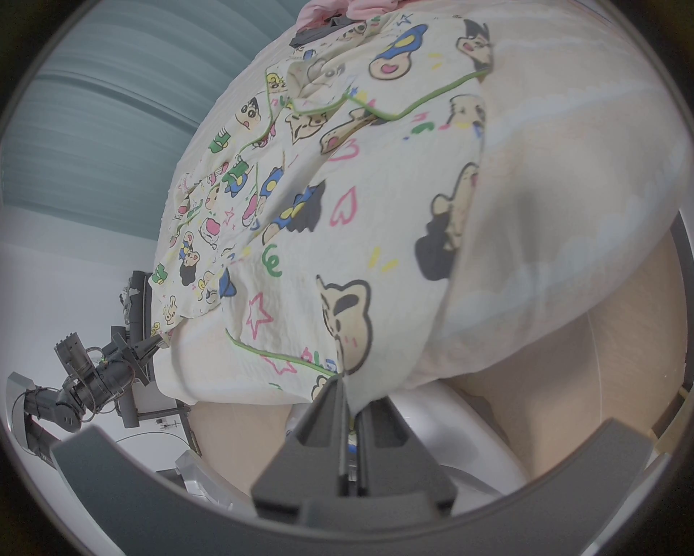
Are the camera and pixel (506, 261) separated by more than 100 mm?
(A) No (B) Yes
A
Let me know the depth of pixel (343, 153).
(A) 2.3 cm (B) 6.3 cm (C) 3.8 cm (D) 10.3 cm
D
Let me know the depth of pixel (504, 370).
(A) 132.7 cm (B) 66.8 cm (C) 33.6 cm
C
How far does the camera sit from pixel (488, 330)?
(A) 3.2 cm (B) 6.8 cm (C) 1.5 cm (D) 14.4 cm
B
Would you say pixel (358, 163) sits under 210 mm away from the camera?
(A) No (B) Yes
B
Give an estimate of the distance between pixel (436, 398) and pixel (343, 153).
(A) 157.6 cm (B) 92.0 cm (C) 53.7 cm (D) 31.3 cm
D
